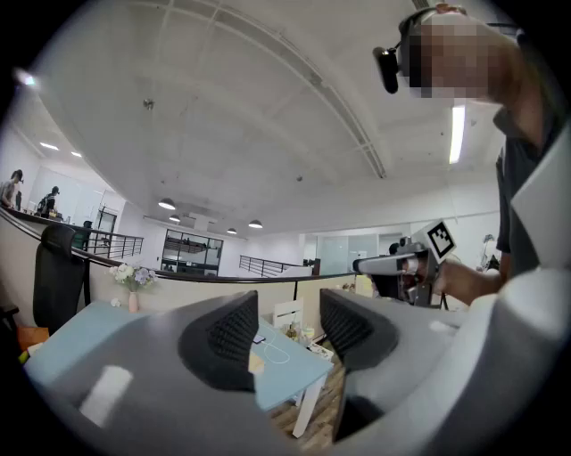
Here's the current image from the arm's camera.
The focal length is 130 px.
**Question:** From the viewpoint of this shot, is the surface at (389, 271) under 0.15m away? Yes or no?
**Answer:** no

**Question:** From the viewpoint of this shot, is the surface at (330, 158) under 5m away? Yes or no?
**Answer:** yes

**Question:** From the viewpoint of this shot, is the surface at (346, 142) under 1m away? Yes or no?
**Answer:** no

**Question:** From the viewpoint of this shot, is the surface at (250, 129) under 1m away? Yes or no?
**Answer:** no

